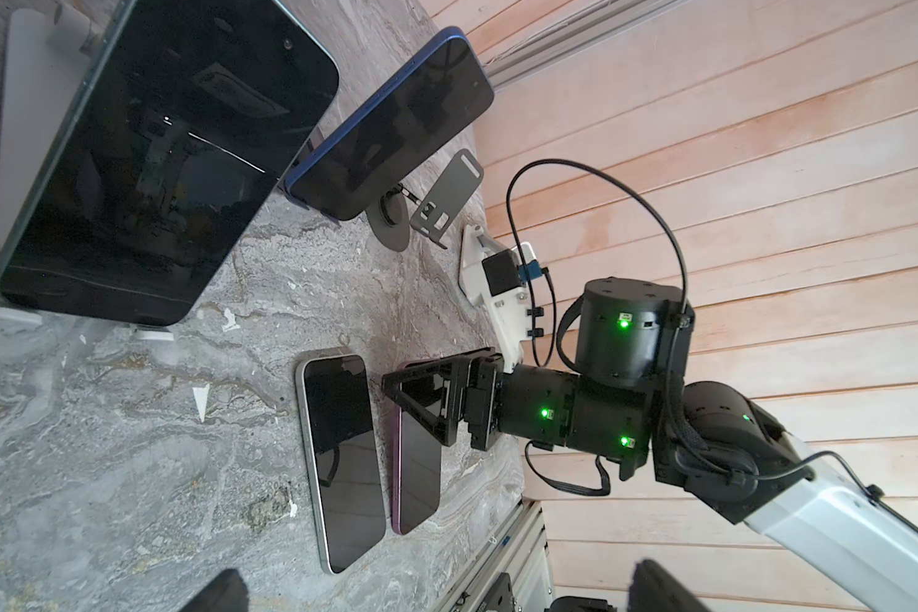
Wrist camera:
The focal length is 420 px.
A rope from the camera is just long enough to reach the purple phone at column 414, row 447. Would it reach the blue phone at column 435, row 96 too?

yes

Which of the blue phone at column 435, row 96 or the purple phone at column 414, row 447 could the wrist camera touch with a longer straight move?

the purple phone

